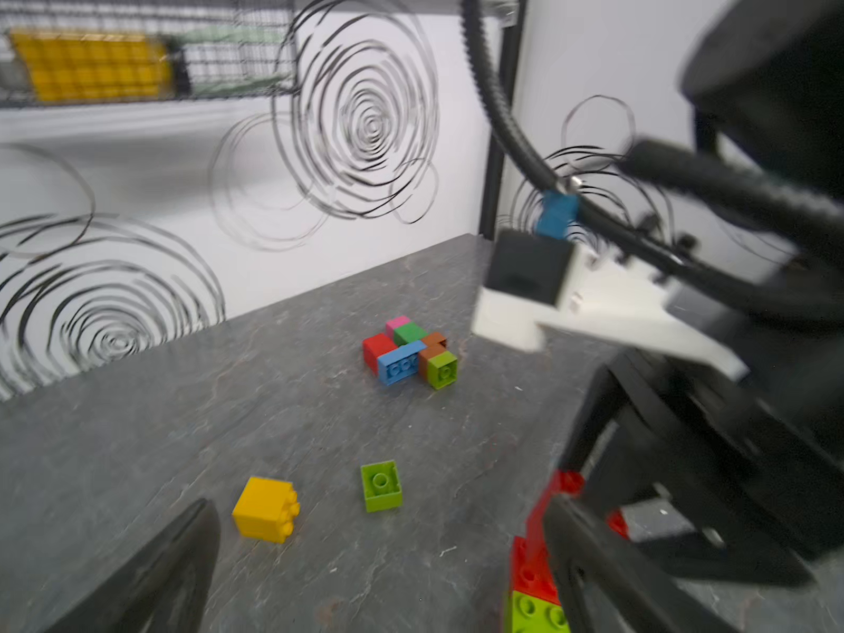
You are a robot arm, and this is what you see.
Depth-wise, along the approach, the yellow brick at pixel (267, 508) lies in front of the fingers by 4.9 inches.
To center on the yellow brick at pixel (267, 508), the arm must translate left.
